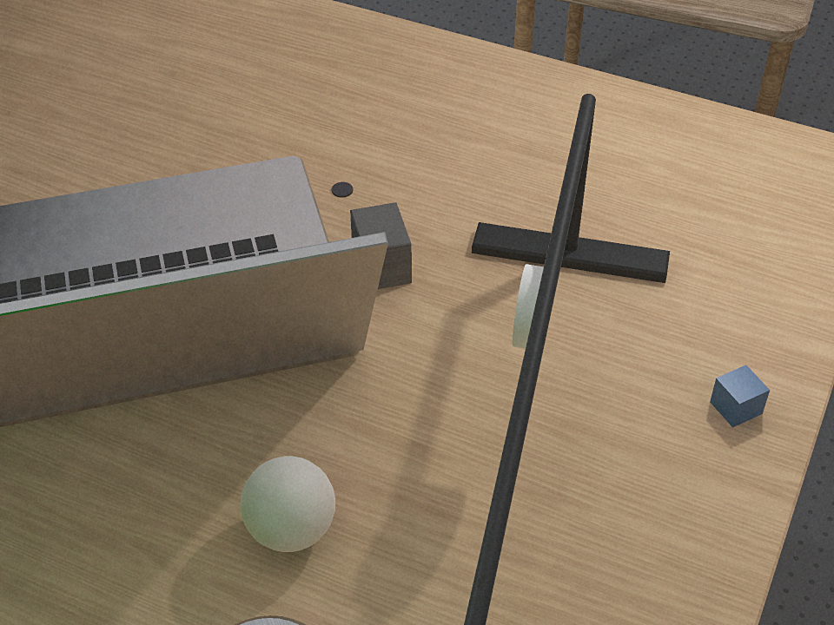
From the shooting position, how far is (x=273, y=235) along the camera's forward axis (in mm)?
1057

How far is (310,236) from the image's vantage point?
1.058 m

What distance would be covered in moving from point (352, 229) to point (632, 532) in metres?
0.340

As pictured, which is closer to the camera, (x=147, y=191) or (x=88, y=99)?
(x=147, y=191)

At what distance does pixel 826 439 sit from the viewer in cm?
187.3

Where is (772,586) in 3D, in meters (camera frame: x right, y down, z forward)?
(0.475, 0.366, 1.704)

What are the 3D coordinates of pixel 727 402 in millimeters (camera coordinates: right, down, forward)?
(226, 65, 929)

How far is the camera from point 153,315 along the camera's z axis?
79.6 centimetres

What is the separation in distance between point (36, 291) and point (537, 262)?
403 mm

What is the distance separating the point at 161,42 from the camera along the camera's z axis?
1.269 m

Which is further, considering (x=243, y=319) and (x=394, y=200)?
(x=394, y=200)

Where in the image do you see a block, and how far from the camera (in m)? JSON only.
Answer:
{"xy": [396, 238], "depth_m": 1.007}

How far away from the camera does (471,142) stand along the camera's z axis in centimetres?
116.0

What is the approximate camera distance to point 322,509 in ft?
2.727

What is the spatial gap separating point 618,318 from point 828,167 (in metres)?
0.276

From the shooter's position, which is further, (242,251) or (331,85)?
(331,85)

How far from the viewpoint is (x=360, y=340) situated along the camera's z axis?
3.127ft

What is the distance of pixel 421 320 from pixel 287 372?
0.381ft

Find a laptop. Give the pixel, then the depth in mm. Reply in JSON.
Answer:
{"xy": [178, 307], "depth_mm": 793}
